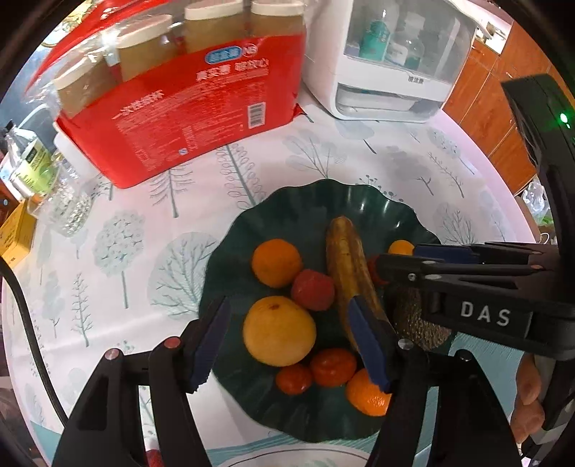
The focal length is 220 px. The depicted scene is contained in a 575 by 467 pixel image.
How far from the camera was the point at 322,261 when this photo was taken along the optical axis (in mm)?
200

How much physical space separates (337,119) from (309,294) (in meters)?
0.278

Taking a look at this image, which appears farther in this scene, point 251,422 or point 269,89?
point 269,89

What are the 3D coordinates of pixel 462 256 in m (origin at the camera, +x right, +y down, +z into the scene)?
(0.123, 0.009, 0.119)

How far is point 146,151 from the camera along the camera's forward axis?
0.199 meters

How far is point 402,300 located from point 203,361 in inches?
5.76

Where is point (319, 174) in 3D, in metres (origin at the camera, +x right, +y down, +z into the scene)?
(0.039, -0.082, 0.251)

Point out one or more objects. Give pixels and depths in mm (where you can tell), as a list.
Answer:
- glass bottle (68, 205)
- dark green wavy plate (316, 201): 212 mm
- yellow box (14, 234)
- large yellow fruit (279, 331): 136 mm
- black cable (32, 341)
- dark red fruit (312, 290): 153 mm

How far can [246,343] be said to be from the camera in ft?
0.467

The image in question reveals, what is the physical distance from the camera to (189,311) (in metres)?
0.184

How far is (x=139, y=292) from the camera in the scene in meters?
0.187

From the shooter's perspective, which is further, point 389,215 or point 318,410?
point 389,215

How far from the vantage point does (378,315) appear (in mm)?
151

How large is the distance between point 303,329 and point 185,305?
0.115 meters

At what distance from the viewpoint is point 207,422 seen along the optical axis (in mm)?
142

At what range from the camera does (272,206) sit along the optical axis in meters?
0.204

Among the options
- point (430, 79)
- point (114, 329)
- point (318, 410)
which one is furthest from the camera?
point (430, 79)

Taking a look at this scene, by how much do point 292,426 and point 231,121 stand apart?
0.314 m
